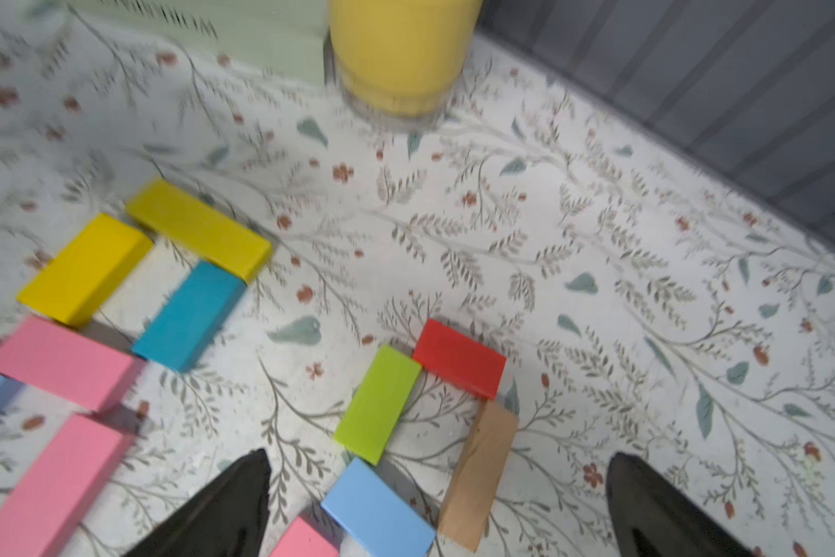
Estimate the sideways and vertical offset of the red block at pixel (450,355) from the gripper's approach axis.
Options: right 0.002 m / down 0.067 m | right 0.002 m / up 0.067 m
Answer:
right 0.002 m / down 0.067 m
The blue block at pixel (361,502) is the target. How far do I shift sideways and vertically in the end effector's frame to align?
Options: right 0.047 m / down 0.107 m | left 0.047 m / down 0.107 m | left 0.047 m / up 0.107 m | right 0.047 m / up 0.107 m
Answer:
left 0.047 m / down 0.107 m
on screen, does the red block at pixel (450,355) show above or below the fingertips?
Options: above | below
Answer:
above
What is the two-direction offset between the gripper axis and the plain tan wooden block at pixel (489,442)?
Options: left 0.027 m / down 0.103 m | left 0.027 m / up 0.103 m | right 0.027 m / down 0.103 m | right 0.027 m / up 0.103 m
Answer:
right 0.027 m / down 0.103 m
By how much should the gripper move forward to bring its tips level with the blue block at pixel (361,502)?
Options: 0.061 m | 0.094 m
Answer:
0.061 m
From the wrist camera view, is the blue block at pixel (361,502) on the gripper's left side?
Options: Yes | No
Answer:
Yes
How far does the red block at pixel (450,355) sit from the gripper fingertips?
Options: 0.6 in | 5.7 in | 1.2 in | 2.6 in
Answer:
5.7 in
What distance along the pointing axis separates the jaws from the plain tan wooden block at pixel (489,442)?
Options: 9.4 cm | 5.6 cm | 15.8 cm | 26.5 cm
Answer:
9.4 cm
